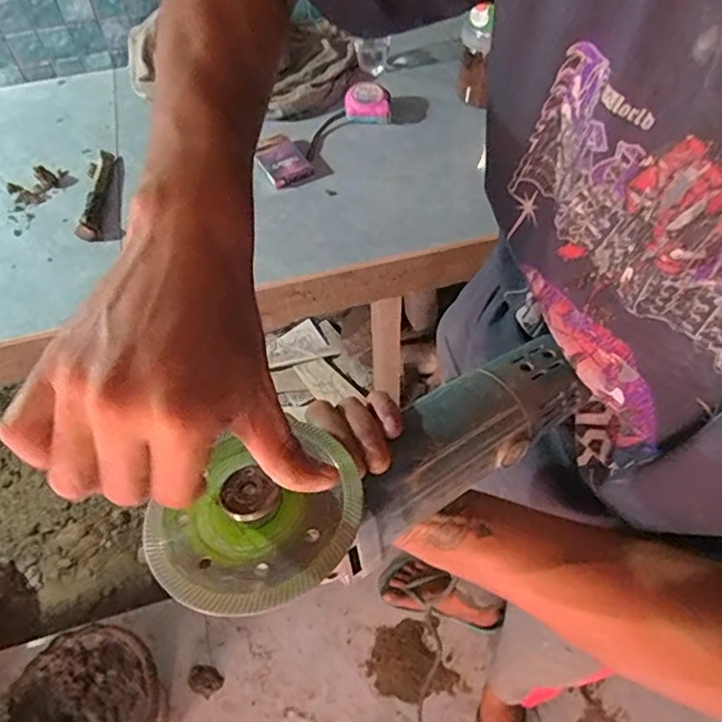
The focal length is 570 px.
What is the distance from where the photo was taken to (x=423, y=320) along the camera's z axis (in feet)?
5.24

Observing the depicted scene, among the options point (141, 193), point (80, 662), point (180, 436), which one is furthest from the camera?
point (80, 662)

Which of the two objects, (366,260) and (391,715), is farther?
(391,715)

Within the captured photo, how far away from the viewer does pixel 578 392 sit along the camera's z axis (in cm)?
36.5

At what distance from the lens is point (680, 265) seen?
22.9 cm

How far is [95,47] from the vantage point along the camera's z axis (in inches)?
38.89

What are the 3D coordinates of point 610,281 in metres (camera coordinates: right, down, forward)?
(0.121, -0.039, 0.279)

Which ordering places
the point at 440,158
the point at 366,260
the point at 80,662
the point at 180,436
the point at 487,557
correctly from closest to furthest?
the point at 180,436
the point at 487,557
the point at 366,260
the point at 440,158
the point at 80,662

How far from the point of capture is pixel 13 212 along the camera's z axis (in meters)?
0.78

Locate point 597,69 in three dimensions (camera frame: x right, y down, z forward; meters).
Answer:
(0.106, -0.130, 0.256)

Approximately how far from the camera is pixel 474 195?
0.78m

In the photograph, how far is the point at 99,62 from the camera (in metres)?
1.00

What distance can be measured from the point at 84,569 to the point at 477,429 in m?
1.30

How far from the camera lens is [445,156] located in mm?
840

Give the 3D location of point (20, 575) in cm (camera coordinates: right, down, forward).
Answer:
(-78.9, 49.7, 132.5)

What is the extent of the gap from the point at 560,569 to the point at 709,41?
10.25 inches

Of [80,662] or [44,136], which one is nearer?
[44,136]

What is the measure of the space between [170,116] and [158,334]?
120mm

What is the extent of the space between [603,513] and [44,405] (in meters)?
0.34

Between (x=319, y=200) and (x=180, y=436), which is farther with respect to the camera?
(x=319, y=200)

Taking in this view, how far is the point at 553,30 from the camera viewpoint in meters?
0.26

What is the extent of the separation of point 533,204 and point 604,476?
0.548 feet

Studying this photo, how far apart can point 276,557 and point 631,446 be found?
21.8 centimetres
